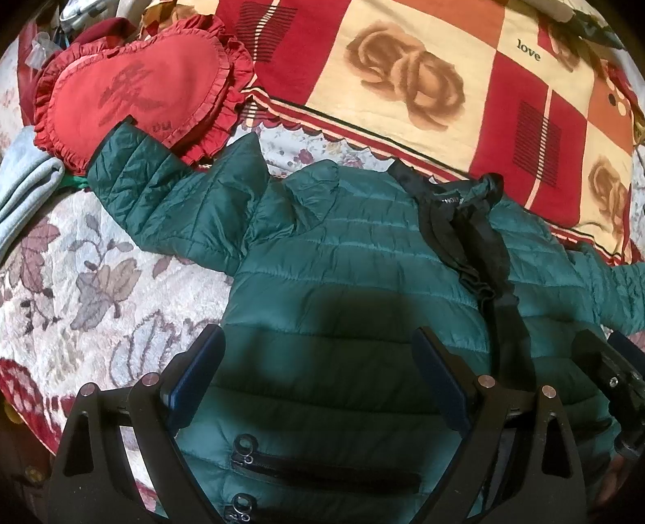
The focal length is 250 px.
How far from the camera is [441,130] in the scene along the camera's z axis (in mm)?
316

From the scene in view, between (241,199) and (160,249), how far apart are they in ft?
0.378

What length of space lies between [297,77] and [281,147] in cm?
12.2

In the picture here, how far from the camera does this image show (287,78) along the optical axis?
1.039 ft

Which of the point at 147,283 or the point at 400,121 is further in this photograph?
the point at 400,121

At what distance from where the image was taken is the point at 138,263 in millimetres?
260

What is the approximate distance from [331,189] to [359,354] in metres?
0.216

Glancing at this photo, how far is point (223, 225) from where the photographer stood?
0.199 meters

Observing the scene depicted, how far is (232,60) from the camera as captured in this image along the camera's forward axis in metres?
0.332

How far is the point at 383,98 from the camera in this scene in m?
0.318

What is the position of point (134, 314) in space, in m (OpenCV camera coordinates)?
(-0.193, 0.054, 0.202)

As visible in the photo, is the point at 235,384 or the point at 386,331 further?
the point at 386,331

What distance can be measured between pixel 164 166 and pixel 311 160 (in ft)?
0.742

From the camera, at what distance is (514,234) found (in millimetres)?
269

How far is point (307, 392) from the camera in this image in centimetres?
13.8

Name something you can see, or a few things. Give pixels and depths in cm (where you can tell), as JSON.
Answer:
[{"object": "red heart-shaped ruffled pillow", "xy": [134, 91], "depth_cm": 24.4}, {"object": "floral cover", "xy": [77, 291]}, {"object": "dark green quilted puffer jacket", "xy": [342, 275], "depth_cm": 20.2}]

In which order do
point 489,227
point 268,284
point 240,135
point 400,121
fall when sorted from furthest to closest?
point 240,135 → point 400,121 → point 489,227 → point 268,284

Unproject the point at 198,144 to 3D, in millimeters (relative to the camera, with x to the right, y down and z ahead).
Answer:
(-210, -201, 356)
